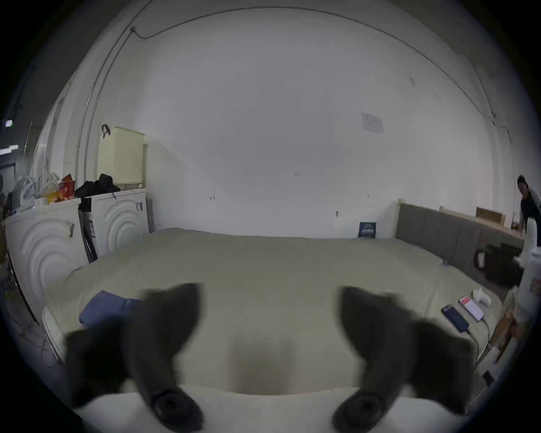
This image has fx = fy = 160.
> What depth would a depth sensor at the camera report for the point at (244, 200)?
Approximately 1172 millimetres.
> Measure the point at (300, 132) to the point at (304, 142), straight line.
Approximately 82 millimetres.
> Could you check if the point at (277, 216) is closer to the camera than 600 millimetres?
No.
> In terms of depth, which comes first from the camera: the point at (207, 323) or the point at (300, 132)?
The point at (207, 323).
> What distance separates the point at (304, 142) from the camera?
Approximately 1083 millimetres.
